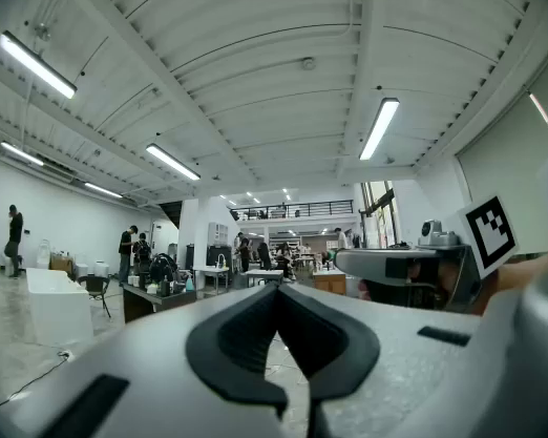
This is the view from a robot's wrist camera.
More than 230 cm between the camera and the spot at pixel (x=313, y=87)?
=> nope
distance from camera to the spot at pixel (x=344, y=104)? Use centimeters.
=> 156.4
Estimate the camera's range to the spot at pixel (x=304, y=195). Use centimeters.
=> 566.6
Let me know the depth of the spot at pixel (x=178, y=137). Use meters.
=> 2.069
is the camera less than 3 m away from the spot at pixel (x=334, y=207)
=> nope
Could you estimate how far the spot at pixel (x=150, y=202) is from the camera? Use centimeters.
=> 414.2
